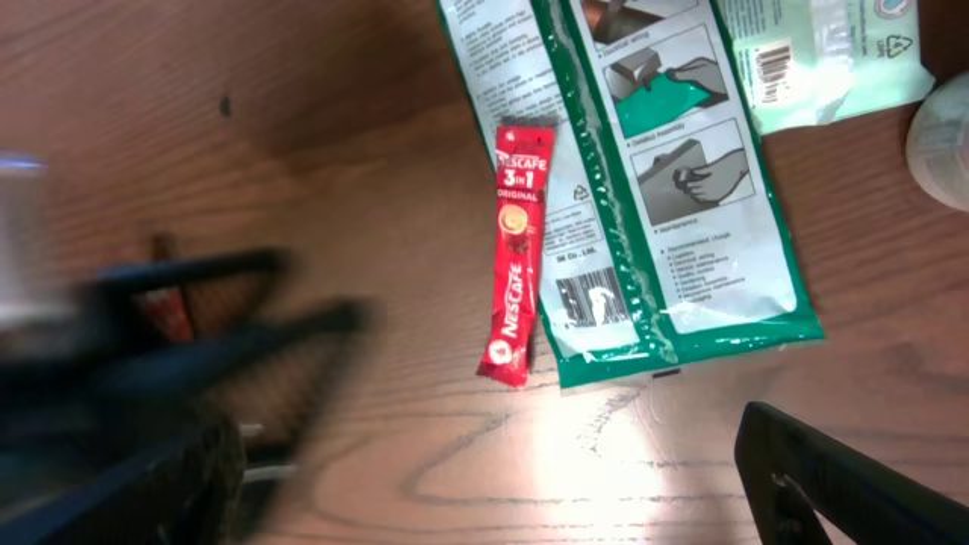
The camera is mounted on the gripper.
Question: What would the coordinates of the barcode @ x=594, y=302 be in the camera's reference frame (x right, y down, z forward), in cm?
Answer: [6.5, 1.8, 27.8]

Question: Estimate the offset from the camera to the red sachet in cm, expressed along x right, y down, z forward.
Answer: [2.5, -7.0, 27.1]

